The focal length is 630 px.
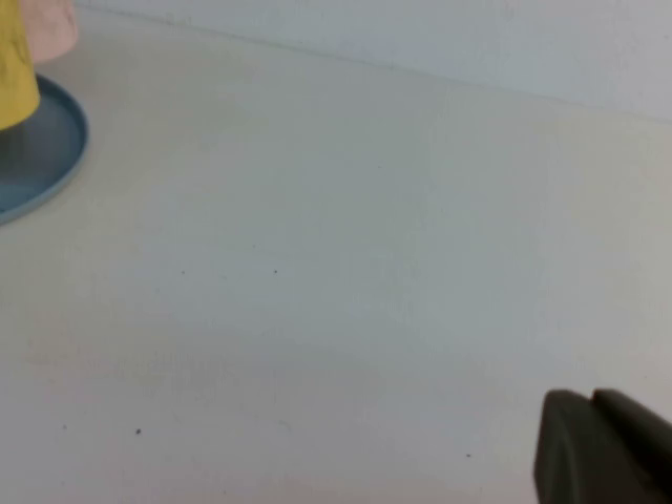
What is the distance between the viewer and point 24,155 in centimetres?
37.3

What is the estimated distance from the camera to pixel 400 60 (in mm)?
549

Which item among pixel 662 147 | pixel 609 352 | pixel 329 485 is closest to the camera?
pixel 329 485

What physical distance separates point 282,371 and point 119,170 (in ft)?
0.568

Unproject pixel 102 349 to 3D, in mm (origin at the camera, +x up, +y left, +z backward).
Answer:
(-38, 105, -291)

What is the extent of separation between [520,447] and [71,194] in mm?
273

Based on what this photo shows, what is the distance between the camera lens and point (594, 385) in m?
0.330

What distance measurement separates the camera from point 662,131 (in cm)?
55.8

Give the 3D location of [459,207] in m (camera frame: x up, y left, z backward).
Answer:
(0.039, -0.083, -0.422)

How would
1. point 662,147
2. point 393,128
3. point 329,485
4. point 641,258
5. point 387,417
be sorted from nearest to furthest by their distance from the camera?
point 329,485 < point 387,417 < point 641,258 < point 393,128 < point 662,147

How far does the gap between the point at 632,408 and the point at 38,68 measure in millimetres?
459

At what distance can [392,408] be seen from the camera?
29.6cm

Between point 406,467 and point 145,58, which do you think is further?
point 145,58

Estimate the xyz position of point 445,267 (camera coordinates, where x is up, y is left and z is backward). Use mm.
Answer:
(-1, -66, -376)

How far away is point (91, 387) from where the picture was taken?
27.6 centimetres

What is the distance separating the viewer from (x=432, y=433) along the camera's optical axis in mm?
291

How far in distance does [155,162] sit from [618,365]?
294mm

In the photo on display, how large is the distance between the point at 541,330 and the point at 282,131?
0.223 meters

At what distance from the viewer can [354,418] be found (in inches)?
11.37

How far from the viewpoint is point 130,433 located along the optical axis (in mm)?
264

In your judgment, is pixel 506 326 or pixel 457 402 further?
pixel 506 326

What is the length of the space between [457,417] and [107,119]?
29.4cm

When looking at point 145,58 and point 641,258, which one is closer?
point 641,258
